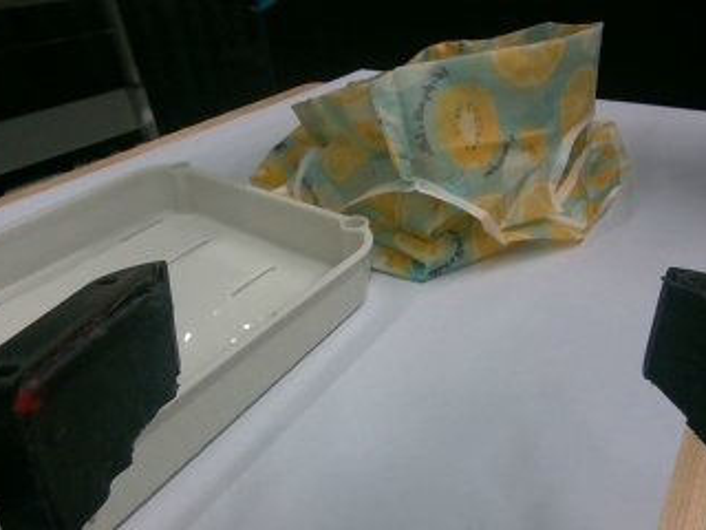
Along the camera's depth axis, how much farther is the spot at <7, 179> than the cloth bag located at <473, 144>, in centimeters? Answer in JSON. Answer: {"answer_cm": 129.6}
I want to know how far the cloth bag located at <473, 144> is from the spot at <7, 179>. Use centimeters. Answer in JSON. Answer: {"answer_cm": 176.7}
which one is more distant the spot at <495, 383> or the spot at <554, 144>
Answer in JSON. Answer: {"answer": "spot at <554, 144>"}
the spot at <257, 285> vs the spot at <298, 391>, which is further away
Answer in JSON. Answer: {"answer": "spot at <257, 285>"}
